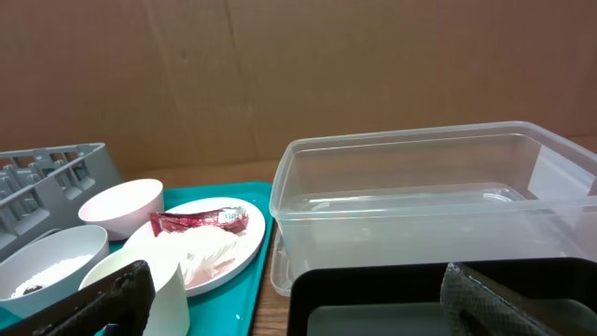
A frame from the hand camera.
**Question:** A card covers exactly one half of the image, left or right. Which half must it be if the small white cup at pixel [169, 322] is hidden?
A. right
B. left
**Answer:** B. left

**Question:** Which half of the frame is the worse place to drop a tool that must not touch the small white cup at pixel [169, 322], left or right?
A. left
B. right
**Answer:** A. left

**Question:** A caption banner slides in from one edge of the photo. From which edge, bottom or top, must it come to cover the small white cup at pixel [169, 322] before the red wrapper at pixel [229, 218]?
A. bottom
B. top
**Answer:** A. bottom

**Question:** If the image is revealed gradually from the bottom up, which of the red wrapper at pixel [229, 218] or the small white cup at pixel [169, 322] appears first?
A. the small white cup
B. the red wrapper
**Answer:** A. the small white cup

